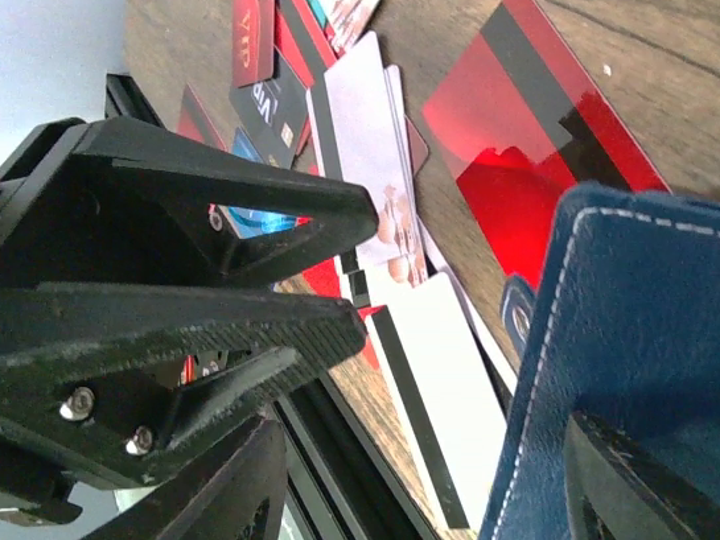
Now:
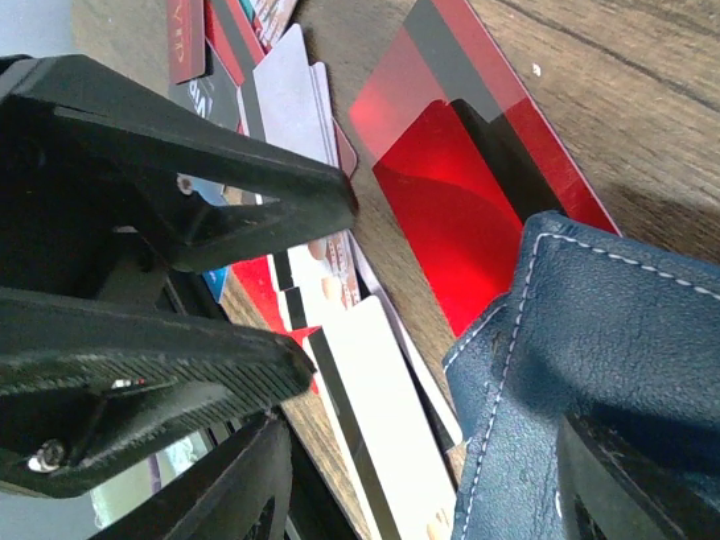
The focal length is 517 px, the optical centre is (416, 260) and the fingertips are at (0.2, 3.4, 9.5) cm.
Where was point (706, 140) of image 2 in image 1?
out of view
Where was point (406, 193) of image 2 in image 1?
[476, 179]
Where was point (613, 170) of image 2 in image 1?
[676, 153]
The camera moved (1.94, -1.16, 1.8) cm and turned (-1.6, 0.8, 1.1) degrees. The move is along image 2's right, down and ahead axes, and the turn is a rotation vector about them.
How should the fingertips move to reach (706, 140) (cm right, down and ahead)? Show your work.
Match in image 1: out of view, so can't triangulate
Estimated depth ≈ 8.7 cm
Right of the camera = (x - centre x) · depth / focal length = (706 - 416) · 8.7 / 517 = 4.9 cm
Down from the camera = (y - centre y) · depth / focal length = (140 - 260) · 8.7 / 517 = -2.0 cm
From the fingertips = (right, down, depth) - fingertips = (4.9, -2.0, 8.7) - (0.2, 3.4, 9.5) = (4.7, -5.4, -0.8) cm
Between the fingers? no
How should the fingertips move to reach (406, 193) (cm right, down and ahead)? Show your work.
Match in image 1: (476, 179)
Lens distortion: small
Without the rotation = (476, 179) rotated by (1.6, -0.8, -1.1) degrees = (467, 163)
Shift in x = 467 - 406 = 61 px
Pixels from centre = 467 - 416 = 51 px
Depth = (focal length · move right - pixels from centre · move ahead) / shift = (517 · 1.94 - 51 · 1.8) / 61 = (1002.98 - 91.8) / 61 = 911.18 / 61 = 14.9 cm
Right of the camera = (x - centre x) · depth / focal length = (406 - 416) · 14.9 / 517 = -0.3 cm
Down from the camera = (y - centre y) · depth / focal length = (193 - 260) · 14.9 / 517 = -1.9 cm
From the fingertips = (right, down, depth) - fingertips = (-0.3, -1.9, 14.9) - (0.2, 3.4, 9.5) = (-0.5, -5.3, 5.4) cm
Between the fingers? no
